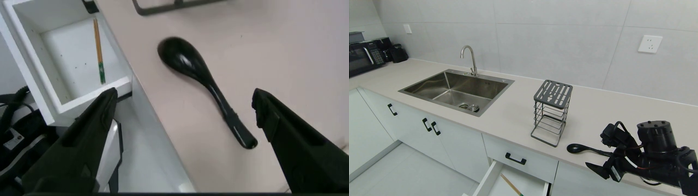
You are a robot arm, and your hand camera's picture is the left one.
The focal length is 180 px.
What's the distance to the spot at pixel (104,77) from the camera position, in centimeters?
59.6 centimeters
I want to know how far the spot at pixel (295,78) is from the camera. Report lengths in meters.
0.257 meters
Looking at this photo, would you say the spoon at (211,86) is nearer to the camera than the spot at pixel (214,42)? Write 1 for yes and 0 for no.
1
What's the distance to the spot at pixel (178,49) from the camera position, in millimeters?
198 millimeters
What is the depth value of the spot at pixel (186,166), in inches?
7.9 inches
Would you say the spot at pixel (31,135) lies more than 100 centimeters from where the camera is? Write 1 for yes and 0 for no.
0
